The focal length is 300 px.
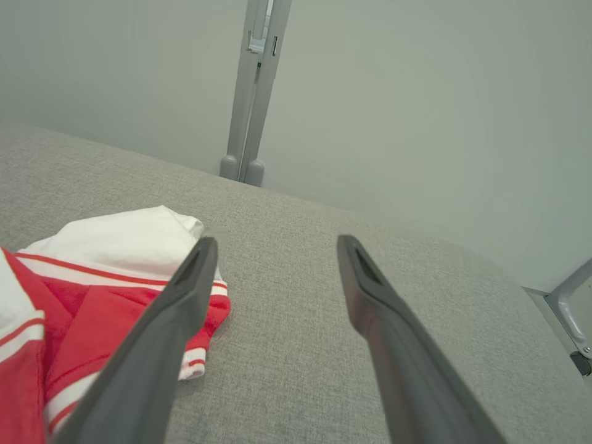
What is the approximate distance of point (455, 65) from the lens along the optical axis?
22.45 inches

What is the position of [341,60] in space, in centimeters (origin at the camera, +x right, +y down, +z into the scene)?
(8.6, -30.3, 57.6)

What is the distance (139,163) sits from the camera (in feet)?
1.16

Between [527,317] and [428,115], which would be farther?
[428,115]

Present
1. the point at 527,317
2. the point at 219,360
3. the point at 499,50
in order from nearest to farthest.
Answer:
the point at 219,360
the point at 527,317
the point at 499,50

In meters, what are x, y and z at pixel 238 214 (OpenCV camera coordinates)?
(-0.063, -0.008, 0.327)

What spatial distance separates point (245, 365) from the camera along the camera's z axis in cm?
20.0

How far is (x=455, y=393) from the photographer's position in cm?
6.1

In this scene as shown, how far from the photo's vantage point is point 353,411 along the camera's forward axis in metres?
0.20

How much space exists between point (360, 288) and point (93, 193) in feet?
0.98

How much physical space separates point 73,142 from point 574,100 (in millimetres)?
846

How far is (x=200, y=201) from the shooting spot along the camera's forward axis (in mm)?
326

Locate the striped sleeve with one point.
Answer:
(118, 246)

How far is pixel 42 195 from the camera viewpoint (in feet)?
0.85

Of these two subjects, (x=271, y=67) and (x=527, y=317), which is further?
(x=271, y=67)

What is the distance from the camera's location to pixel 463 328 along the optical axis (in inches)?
11.82

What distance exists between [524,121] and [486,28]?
0.20 meters

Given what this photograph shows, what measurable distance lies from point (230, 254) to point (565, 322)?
1104 millimetres
